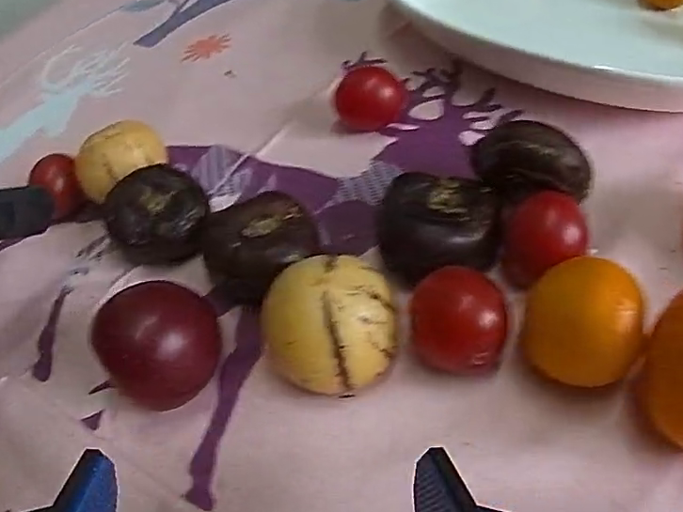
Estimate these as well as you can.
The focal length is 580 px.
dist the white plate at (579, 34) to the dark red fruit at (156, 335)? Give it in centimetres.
About 27.7 centimetres.
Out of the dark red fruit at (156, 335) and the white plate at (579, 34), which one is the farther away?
The white plate.
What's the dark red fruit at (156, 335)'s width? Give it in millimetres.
About 35 millimetres.
